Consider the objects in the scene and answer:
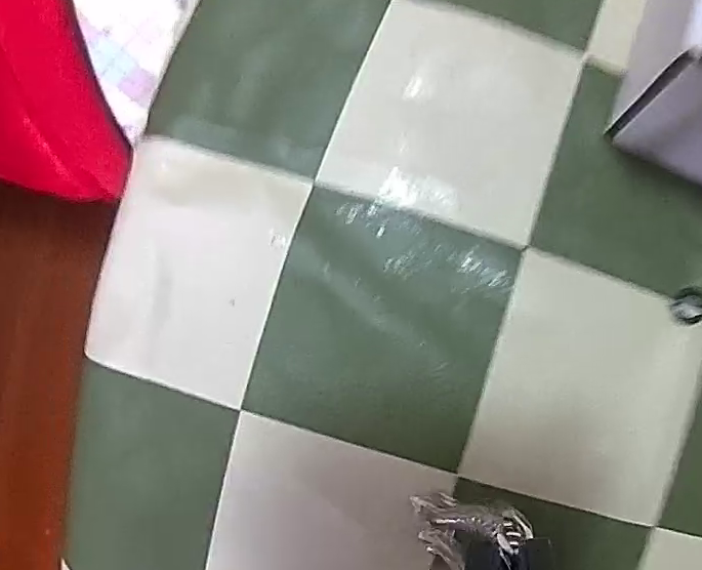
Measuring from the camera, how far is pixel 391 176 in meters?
0.21

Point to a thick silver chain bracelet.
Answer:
(448,529)

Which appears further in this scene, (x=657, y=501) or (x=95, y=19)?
(x=95, y=19)

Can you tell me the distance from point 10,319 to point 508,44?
0.67m

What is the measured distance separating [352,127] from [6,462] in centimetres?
66.3

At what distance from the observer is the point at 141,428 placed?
0.676 feet

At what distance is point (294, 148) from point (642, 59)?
0.405 ft

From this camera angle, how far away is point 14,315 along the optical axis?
68.1cm

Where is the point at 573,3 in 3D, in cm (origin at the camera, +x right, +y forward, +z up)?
(8.0, 22.0, 11.4)

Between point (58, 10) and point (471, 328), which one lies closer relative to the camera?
point (471, 328)

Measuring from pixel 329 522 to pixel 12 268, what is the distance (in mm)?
646

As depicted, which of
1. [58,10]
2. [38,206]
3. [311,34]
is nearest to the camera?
[311,34]

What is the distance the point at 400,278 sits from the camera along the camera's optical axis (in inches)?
8.18

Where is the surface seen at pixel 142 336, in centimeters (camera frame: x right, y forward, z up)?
(-7.3, 21.0, -1.5)

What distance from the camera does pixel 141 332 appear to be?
210 millimetres

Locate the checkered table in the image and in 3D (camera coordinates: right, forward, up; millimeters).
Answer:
(395, 269), at (14, 208, 5)

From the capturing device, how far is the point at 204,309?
0.689 feet

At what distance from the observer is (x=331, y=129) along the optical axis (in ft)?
0.71

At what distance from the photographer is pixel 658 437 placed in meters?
0.20
